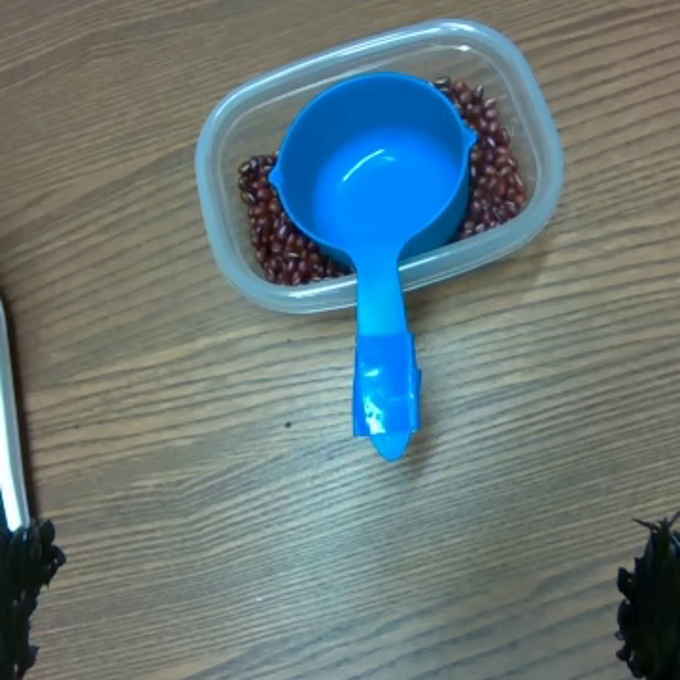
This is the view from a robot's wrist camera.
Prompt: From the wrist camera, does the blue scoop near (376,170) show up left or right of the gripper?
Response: Right, no doubt.

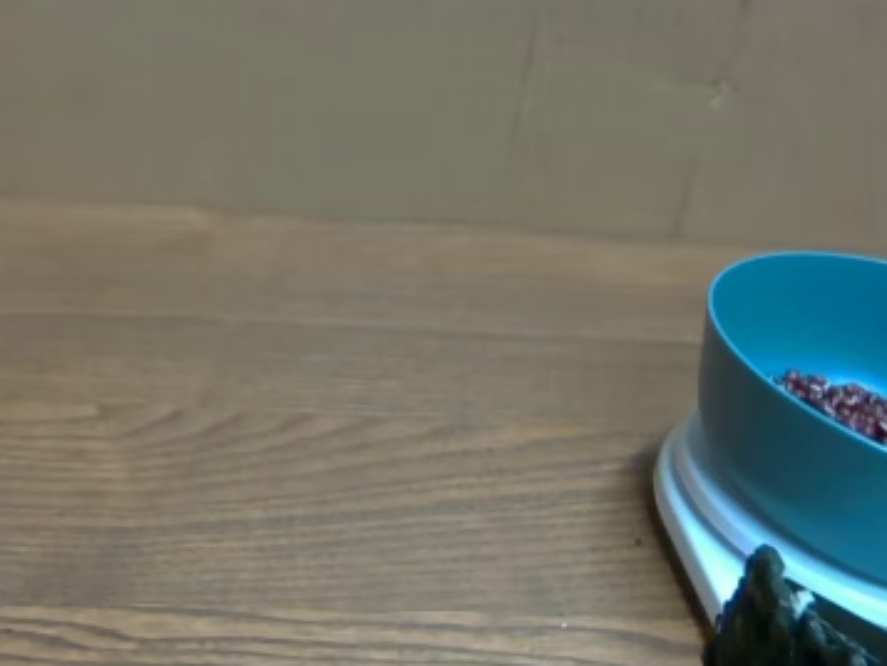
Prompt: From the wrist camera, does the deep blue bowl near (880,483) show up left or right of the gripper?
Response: Right, no doubt.

